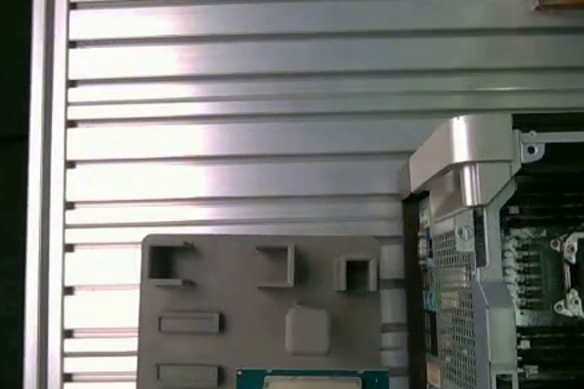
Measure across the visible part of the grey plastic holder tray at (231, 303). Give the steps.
Physical size ~ 21.6 cm
Edge pixels: (139, 350), (379, 354)
Size in pixels = sqrt((379 - 139)**2 + (354 - 350)**2) = 240 px
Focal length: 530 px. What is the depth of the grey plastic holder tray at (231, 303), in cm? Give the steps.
Depth = focal length * physical size / size in pixels = 530 * 21.6 / 240 = 47.7 cm
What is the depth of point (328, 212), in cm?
49.2
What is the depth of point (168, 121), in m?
0.50
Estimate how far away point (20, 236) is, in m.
1.33
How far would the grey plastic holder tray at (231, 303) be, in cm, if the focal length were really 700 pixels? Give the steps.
Depth = focal length * physical size / size in pixels = 700 * 21.6 / 240 = 63.0 cm
